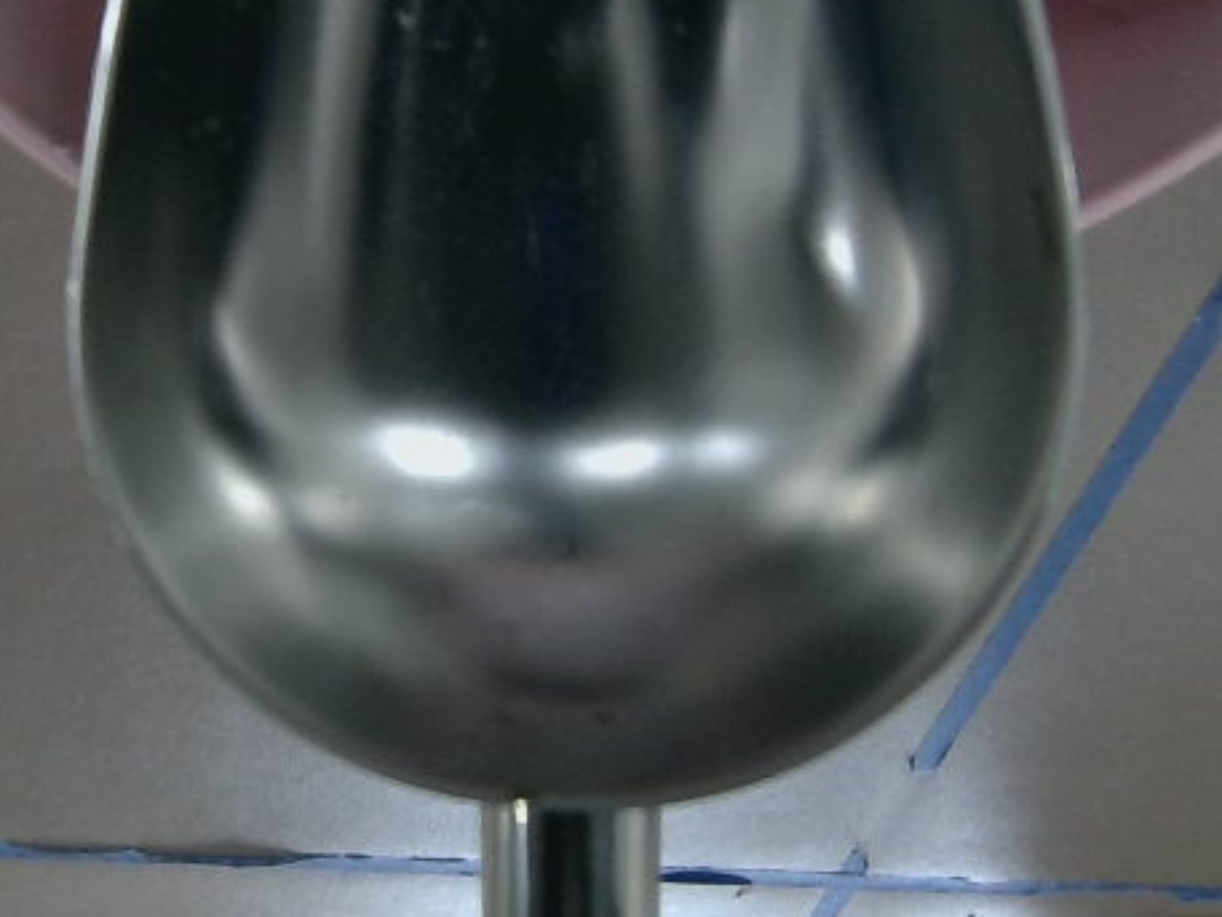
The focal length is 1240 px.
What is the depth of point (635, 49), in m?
0.119
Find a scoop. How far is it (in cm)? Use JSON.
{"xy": [573, 266], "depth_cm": 11.4}
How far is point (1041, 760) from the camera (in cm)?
40.3
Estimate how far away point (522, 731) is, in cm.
10.6
